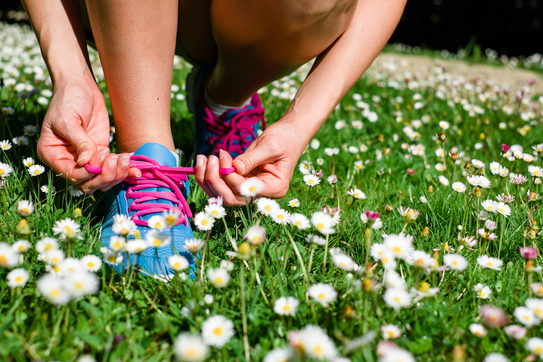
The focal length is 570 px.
The estimated width of the blue running shoe located at (x=150, y=204) is 11.2 cm.
Along the camera's viewing axis, the blue running shoe located at (x=150, y=204) is 77.4 cm out.
